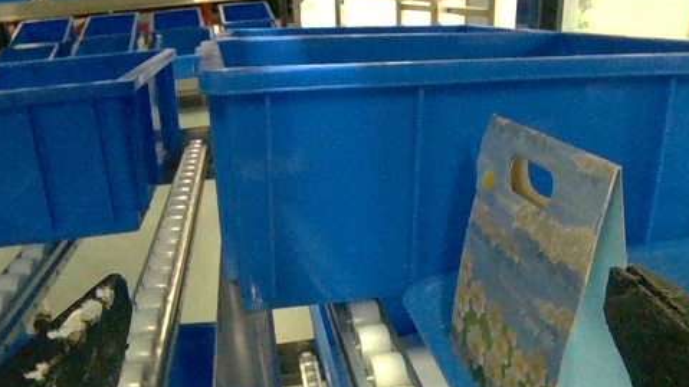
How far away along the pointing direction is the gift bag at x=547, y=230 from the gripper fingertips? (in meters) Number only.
0.143
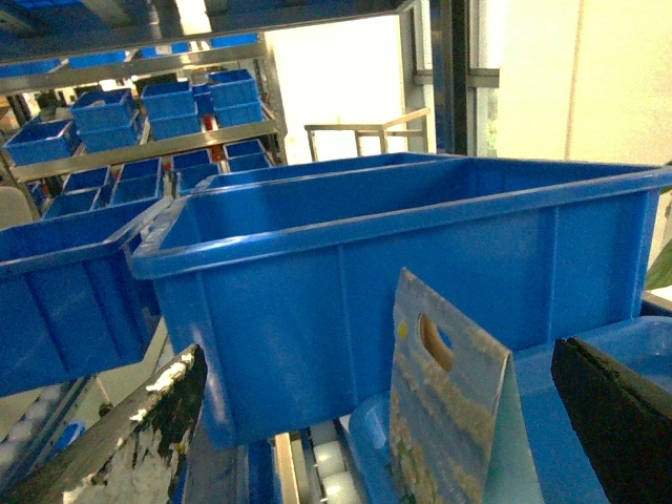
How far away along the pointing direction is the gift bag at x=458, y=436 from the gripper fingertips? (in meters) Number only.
0.057
